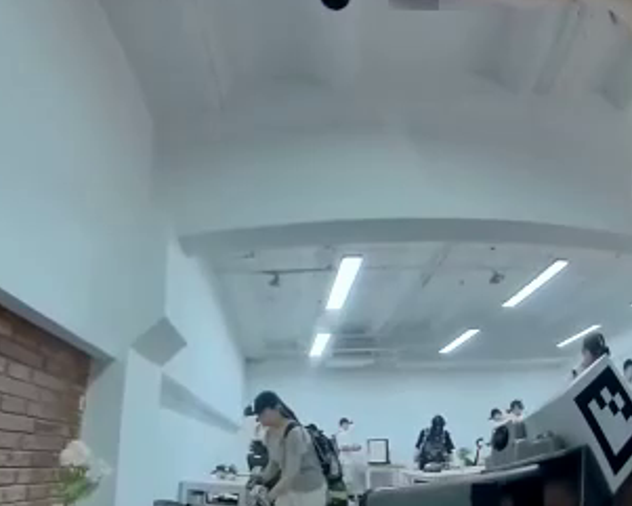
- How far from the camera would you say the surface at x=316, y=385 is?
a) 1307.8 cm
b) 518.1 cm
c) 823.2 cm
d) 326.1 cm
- b)
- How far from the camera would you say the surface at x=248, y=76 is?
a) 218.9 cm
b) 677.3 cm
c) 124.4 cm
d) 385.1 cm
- a)
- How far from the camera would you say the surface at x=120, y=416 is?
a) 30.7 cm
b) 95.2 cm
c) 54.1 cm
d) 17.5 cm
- b)
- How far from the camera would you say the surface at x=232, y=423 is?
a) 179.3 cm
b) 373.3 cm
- b)
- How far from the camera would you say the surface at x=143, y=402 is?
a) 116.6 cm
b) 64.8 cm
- a)
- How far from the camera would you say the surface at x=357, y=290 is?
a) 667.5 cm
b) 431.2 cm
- b)
